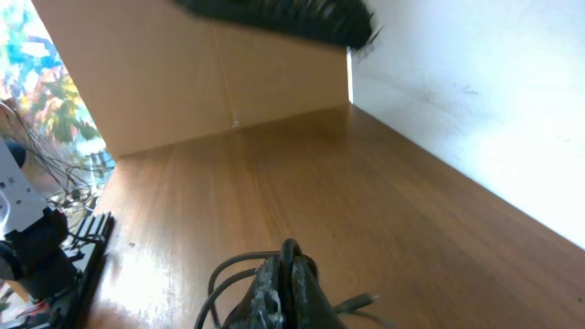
| viewer distance to the surface at (115, 144) | 91 cm |
| larger camera distance the surface at (565, 221) or the surface at (373, 161) | The surface at (373, 161) |
| measured distance the surface at (226, 109) to the surface at (115, 144) | 36 cm |
| the surface at (76, 67) depth | 79 cm |
